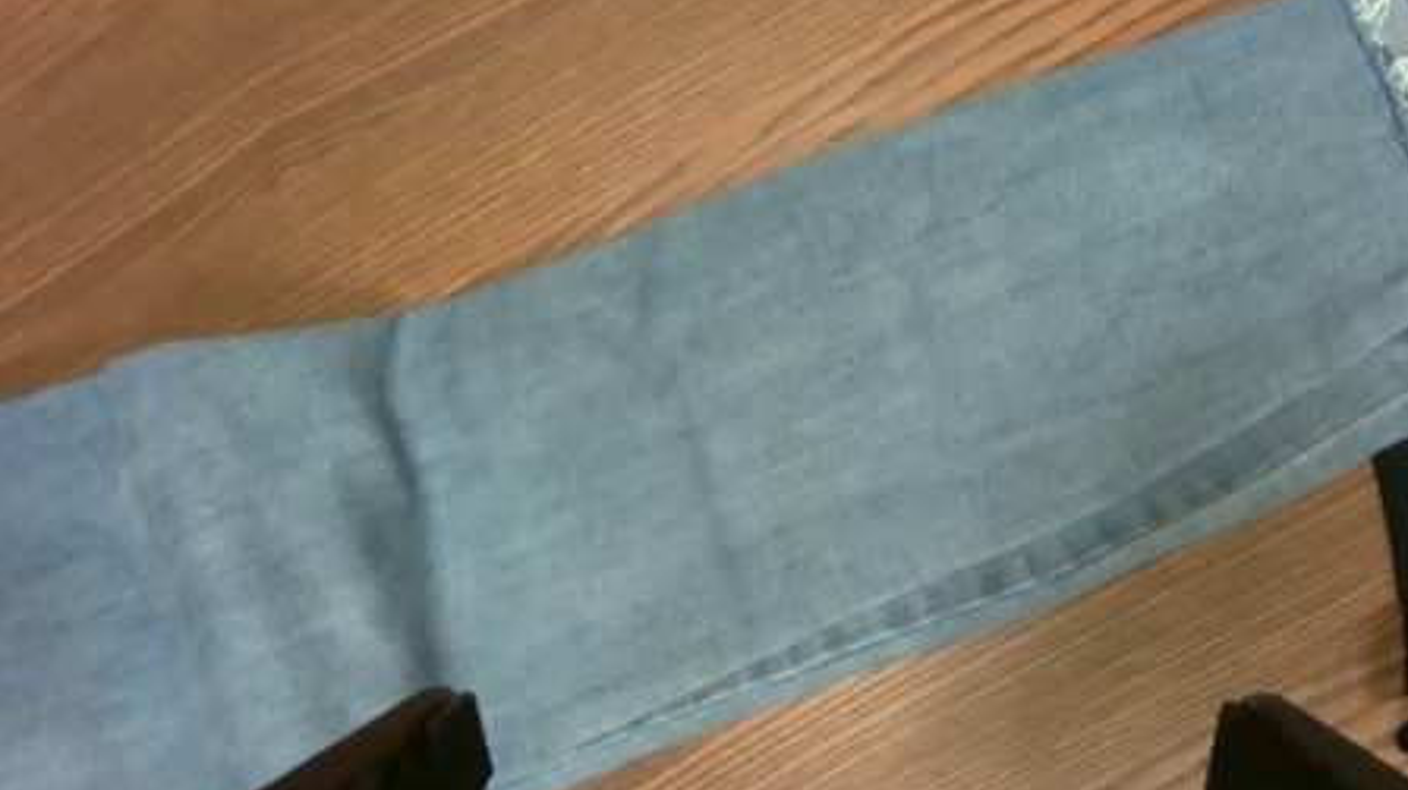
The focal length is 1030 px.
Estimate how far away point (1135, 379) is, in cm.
37.6
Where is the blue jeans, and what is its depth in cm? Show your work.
Position in the image: (618, 492)
Endpoints: (690, 212), (883, 664)
Size in the image = sqrt((883 - 690)**2 + (664 - 212)**2) = 491 px
Actual size ~ 18.9 cm
Depth = focal length * actual size / size in the image = 1030 * 18.9 / 491 = 39.6 cm
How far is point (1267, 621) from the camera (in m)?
0.366
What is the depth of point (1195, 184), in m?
0.377
